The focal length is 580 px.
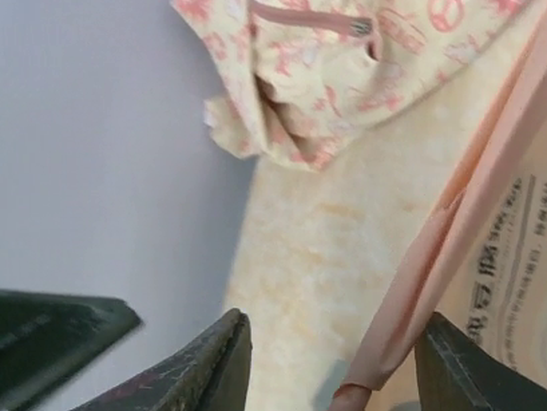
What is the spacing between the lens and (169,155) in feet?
2.252

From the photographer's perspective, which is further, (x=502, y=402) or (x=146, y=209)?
(x=146, y=209)

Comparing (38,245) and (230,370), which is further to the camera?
(38,245)

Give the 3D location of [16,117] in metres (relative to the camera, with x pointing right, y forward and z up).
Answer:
(-0.243, 0.594, 0.083)

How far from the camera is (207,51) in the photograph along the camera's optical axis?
696 mm

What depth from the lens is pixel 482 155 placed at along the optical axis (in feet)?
0.448

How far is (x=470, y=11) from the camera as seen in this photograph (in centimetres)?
43.4

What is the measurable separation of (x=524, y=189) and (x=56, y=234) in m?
0.547

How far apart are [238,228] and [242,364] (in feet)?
2.005

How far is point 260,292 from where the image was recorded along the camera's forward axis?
637mm

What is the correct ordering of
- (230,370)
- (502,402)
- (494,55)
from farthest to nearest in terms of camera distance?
1. (494,55)
2. (230,370)
3. (502,402)

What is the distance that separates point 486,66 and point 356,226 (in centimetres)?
18.2

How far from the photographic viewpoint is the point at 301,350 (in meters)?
0.566

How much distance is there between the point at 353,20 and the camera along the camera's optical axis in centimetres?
50.7

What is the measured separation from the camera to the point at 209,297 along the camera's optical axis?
0.737m

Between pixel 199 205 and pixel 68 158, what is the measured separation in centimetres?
15.7

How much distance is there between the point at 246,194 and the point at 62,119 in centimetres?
23.2

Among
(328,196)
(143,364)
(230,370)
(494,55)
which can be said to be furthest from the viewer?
(143,364)

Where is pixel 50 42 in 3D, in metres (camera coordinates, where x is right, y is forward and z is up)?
(-0.213, 0.601, 0.157)

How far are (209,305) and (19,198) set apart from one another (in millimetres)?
252

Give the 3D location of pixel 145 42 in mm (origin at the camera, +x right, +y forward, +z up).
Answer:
(-135, 655, 174)

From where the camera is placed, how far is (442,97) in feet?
1.603

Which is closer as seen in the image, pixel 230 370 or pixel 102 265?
pixel 230 370
